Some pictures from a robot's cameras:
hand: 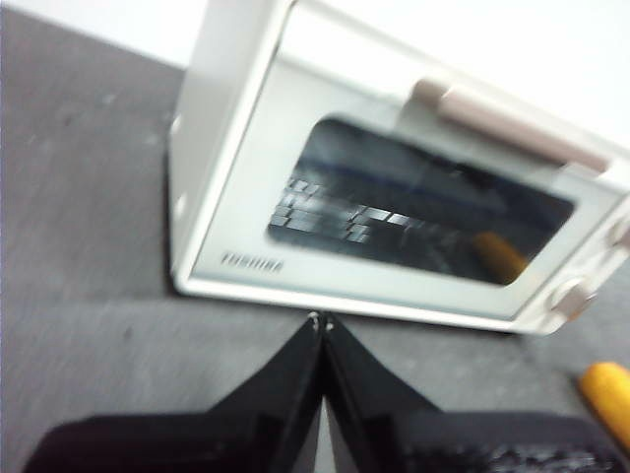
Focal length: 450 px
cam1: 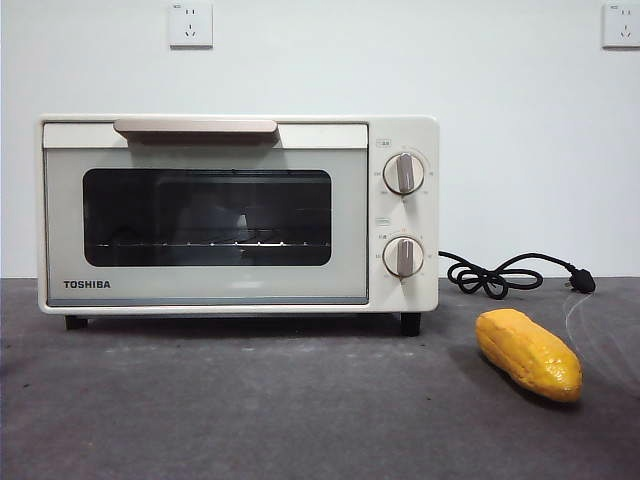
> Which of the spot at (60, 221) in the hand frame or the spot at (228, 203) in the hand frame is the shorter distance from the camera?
The spot at (228, 203) in the hand frame.
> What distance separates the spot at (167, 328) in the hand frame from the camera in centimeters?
27.9 cm.
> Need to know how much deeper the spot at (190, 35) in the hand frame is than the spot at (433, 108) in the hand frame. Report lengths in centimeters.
41.4 cm.
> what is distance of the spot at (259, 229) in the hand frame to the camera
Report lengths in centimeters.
26.5 cm.
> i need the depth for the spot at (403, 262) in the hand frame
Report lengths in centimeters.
31.9 cm.
